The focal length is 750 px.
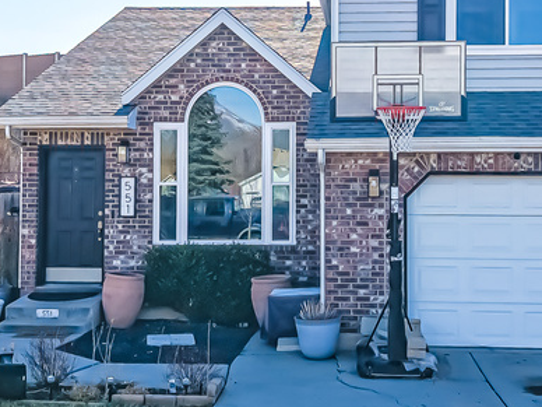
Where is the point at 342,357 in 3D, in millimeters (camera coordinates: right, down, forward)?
(866, 1817, 9031)

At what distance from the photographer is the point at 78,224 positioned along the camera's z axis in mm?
12017

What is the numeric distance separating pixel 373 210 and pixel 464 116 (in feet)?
5.52

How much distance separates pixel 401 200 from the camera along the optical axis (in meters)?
9.38

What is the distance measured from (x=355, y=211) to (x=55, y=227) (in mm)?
5212

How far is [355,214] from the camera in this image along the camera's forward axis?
9353 millimetres

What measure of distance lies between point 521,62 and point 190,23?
729cm

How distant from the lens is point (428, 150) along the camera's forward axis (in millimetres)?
9040

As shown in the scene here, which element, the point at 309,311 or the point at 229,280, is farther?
the point at 229,280

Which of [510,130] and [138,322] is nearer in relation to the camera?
[510,130]

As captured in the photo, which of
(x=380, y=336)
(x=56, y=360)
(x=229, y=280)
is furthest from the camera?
(x=229, y=280)

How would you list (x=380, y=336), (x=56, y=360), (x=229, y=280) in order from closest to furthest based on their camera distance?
1. (x=56, y=360)
2. (x=380, y=336)
3. (x=229, y=280)

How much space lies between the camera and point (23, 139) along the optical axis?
11.8 m

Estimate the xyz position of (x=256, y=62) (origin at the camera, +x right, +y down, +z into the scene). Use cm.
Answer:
(-21, -214, 1130)

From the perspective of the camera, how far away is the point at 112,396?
729 cm

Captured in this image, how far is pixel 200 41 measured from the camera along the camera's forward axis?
37.1ft

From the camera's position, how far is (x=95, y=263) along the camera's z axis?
12.0 m

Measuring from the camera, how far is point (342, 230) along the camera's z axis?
9.36 m

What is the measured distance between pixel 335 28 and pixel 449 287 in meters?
3.82

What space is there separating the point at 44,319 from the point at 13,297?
136 centimetres

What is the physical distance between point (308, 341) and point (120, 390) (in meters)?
2.38

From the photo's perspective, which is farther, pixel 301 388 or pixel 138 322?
pixel 138 322

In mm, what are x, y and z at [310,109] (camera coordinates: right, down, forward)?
(583, -1352, 10752)
